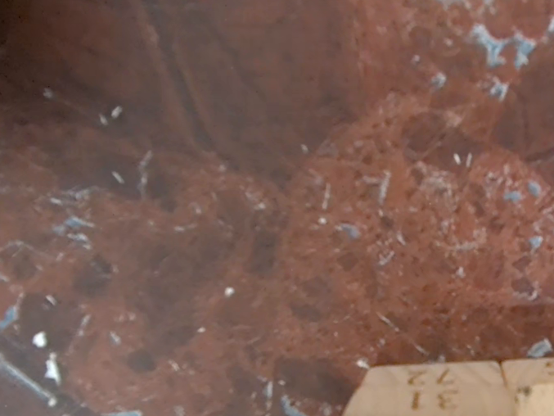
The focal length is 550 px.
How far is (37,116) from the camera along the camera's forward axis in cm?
11.8

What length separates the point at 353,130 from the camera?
101 millimetres

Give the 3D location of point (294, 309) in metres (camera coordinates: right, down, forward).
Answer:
(0.003, 0.018, 0.106)

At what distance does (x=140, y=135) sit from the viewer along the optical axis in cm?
11.3

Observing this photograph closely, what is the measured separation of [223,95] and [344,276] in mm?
36

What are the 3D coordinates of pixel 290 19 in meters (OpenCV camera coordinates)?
(0.004, -0.030, 0.104)

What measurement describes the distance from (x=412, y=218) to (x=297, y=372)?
3.5cm

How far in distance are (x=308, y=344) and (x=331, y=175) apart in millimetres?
30

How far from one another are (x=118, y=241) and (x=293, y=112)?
3.9 cm

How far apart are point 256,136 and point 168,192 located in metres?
0.02

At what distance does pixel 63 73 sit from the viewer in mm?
116

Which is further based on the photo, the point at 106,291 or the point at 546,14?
the point at 106,291

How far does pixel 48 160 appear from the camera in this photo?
0.386ft

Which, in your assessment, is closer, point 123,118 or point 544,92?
point 544,92

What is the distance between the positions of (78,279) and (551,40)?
0.311 feet

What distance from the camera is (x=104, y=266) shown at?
0.380ft

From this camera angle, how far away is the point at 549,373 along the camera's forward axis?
83 millimetres

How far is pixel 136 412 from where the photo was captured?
116mm

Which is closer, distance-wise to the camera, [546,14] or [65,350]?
[546,14]

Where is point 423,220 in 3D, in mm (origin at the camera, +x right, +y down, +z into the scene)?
(26, 2, 98)

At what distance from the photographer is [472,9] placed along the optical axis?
9.5 centimetres
